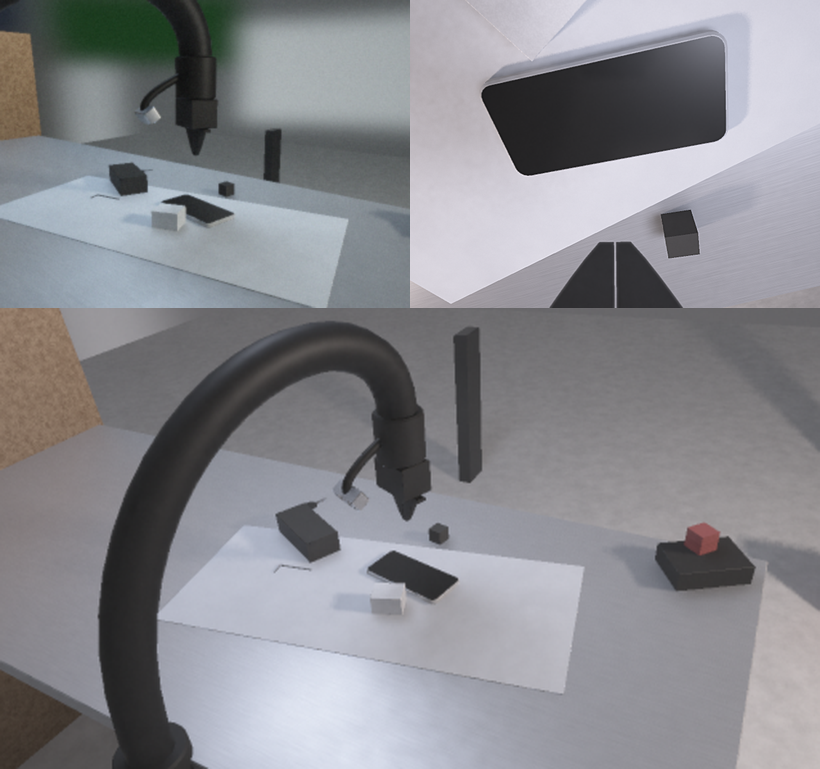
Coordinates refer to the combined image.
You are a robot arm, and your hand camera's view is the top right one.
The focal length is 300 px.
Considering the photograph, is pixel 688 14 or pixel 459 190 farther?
pixel 459 190

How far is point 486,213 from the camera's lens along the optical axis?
0.806ft

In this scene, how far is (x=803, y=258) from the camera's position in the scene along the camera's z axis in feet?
0.922

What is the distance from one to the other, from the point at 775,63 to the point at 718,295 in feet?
0.805

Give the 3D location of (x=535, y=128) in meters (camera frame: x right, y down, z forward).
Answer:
(-0.052, -0.017, 0.194)

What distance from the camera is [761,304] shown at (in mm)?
1699

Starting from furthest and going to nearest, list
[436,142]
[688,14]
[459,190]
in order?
[459,190]
[436,142]
[688,14]

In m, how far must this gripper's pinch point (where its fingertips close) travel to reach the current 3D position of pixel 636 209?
0.142

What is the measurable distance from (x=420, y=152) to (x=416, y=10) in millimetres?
98

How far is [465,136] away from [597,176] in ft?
0.319

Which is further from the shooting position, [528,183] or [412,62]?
[528,183]

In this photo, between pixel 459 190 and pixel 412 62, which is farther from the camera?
pixel 459 190

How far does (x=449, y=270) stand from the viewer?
0.286 meters

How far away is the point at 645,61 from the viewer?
17.0 cm

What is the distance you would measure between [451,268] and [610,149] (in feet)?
0.679

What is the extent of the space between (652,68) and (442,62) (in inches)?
4.95

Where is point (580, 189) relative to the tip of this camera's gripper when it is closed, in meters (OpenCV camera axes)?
(-0.027, -0.005, 0.128)

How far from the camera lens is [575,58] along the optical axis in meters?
0.178

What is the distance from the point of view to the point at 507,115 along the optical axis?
18.8 cm

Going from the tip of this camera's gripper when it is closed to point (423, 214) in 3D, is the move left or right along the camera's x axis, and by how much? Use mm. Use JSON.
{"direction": "left", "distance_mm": 159}

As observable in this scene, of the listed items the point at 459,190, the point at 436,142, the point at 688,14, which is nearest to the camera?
the point at 688,14

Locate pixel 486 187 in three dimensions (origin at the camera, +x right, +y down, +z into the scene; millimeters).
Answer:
(-100, 26, 231)

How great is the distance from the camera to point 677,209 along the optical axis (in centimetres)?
24.7

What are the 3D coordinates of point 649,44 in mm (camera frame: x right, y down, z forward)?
(19, -62, 168)

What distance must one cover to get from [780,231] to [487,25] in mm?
275

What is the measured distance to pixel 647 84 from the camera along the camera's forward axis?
0.584ft
